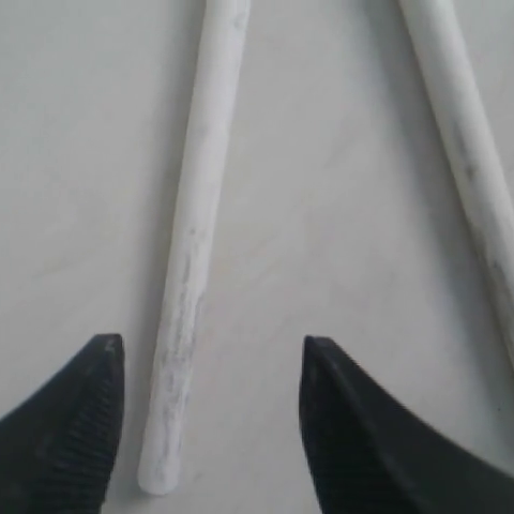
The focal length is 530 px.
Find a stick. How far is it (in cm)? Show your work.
Location: (431, 18)
Edges: (468, 221), (513, 207)
Span in pixels = √((513 - 468)² + (221 - 207)²) = 47 px
Actual span ≈ 1.6 cm
Depth = focal length × actual span / span in pixels = 530 × 1.6 / 47 = 18.0 cm
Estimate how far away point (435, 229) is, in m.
0.187
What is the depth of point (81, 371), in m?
0.096
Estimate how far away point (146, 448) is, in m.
0.187
